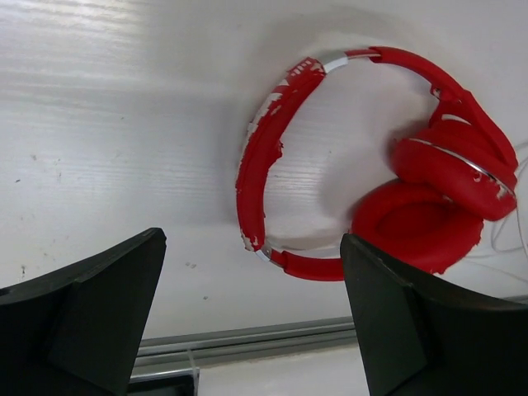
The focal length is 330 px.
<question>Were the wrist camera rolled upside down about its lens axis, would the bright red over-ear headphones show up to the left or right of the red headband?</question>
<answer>left</answer>
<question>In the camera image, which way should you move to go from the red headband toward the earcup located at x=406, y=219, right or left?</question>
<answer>right</answer>
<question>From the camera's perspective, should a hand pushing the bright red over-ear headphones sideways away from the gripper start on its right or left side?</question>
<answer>left</answer>
